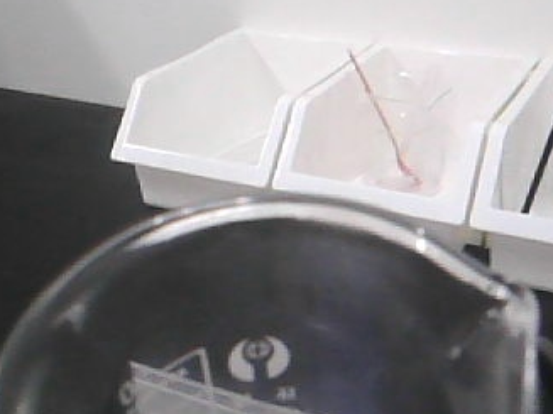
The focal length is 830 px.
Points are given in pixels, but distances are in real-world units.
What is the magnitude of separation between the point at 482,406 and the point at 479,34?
70.4 centimetres

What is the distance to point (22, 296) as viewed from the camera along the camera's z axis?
0.631 meters

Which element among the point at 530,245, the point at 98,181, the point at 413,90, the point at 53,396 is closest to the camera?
the point at 53,396

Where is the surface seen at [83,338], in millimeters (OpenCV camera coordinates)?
(-24, 17, 107)

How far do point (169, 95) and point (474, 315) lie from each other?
66.8 cm

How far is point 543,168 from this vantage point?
62.8cm

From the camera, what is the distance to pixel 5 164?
2.812ft

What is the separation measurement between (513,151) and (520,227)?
7.1cm

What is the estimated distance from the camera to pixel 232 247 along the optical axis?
0.379ft

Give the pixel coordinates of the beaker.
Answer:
(256, 291)

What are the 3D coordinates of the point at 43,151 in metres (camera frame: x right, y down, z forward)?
(-0.245, -0.059, 0.884)

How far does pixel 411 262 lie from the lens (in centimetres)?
11.3

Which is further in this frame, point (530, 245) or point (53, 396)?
point (530, 245)

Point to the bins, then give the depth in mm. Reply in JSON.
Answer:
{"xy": [423, 163], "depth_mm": 745}

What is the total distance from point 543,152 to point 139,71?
0.511 metres

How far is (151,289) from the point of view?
0.113 meters

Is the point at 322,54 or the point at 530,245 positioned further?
the point at 322,54

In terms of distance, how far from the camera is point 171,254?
0.373 ft

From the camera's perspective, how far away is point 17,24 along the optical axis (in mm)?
1024
